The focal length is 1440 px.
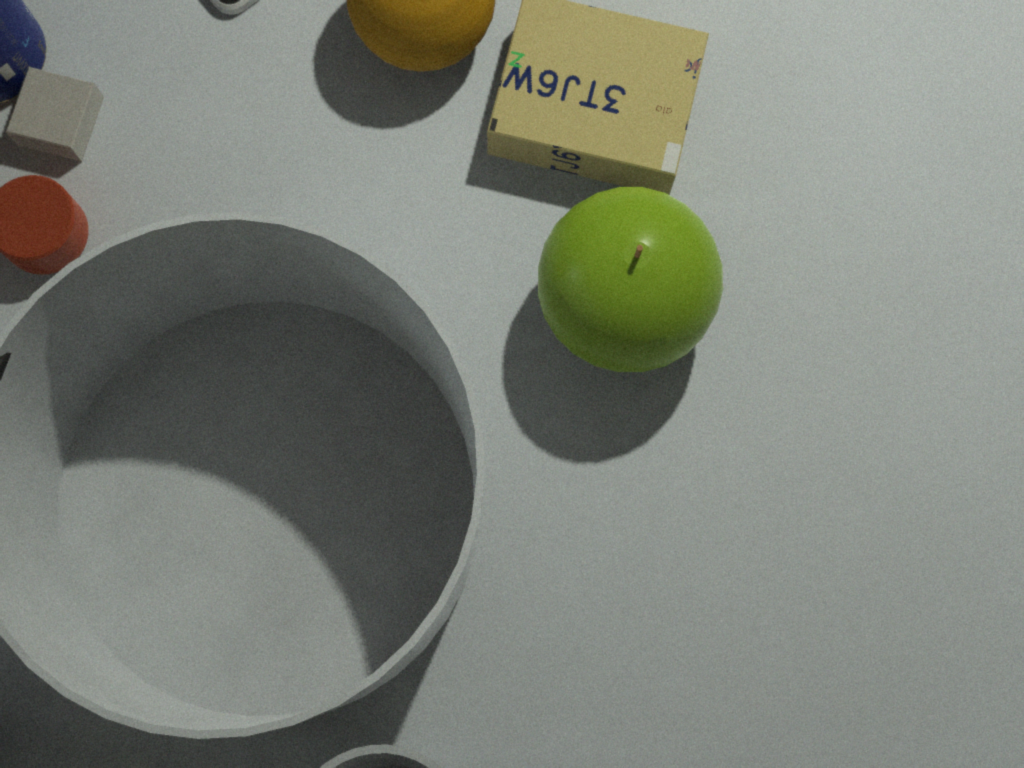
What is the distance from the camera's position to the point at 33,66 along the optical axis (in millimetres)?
682

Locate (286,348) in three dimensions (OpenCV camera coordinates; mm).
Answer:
(-104, -16, 664)

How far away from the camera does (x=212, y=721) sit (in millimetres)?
571

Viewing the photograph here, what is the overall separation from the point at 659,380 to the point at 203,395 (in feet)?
0.69

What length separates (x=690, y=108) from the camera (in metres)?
0.66

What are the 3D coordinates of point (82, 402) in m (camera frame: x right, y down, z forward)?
(-0.194, 0.008, 0.648)

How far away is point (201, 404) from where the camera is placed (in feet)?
2.16

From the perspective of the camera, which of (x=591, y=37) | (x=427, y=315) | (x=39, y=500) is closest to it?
(x=427, y=315)

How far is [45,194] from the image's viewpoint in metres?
0.66

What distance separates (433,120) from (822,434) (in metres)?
0.24

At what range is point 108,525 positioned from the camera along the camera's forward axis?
2.121ft

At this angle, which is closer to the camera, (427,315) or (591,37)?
(427,315)

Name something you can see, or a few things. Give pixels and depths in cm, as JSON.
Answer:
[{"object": "box", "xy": [596, 93], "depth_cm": 66.4}, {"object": "pot", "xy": [231, 476], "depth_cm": 65.2}]

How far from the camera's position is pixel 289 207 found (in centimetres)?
68.3

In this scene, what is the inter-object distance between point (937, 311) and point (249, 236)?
12.63 inches

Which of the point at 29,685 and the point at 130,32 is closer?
the point at 29,685

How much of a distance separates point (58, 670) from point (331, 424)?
0.564ft

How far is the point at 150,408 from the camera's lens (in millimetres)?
658
